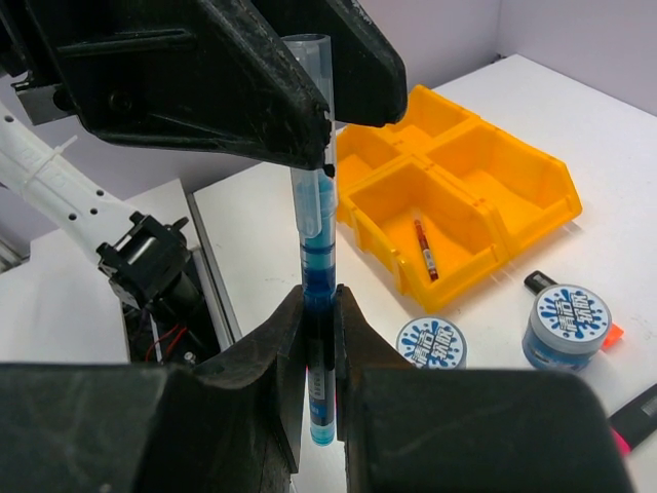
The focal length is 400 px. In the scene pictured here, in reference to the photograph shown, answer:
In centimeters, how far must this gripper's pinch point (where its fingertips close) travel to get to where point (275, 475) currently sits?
7.6

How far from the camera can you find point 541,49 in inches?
29.19

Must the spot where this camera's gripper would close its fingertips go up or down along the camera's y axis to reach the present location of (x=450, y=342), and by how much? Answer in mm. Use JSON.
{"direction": "down", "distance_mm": 71}

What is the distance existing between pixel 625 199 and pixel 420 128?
0.319 m

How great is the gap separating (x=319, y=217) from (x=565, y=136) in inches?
25.45

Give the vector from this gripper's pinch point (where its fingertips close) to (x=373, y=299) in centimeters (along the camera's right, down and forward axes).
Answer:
(4.9, 4.9, 34.4)

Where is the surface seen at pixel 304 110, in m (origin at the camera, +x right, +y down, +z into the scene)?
(-0.006, -0.025, 0.077)

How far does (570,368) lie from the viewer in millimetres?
375

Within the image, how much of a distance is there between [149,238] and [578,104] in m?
0.682

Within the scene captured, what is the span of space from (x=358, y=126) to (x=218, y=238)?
276mm

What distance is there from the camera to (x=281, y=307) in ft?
0.387

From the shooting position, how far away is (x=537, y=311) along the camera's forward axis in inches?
14.51

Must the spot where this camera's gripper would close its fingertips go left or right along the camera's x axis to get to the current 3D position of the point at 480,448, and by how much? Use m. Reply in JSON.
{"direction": "right", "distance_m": 0.017}

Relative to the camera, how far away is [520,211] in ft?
1.760

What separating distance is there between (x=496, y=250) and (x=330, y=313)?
1.237 ft

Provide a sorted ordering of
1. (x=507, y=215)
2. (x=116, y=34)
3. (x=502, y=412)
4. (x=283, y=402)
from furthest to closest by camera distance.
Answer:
(x=507, y=215) > (x=116, y=34) > (x=283, y=402) > (x=502, y=412)

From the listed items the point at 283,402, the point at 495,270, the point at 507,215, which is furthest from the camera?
the point at 507,215

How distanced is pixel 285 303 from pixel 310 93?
0.215ft

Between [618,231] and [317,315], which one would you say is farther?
[618,231]

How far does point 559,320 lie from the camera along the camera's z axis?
35.9 centimetres

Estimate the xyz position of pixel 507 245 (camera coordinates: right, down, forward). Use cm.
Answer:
(19.4, 0.3, 45.8)

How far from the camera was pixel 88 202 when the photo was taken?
401mm

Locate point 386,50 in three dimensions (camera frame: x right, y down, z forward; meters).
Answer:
(0.010, -0.040, 0.083)

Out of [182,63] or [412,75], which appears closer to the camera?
[182,63]

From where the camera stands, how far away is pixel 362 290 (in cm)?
50.4

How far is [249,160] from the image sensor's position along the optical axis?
0.760 meters
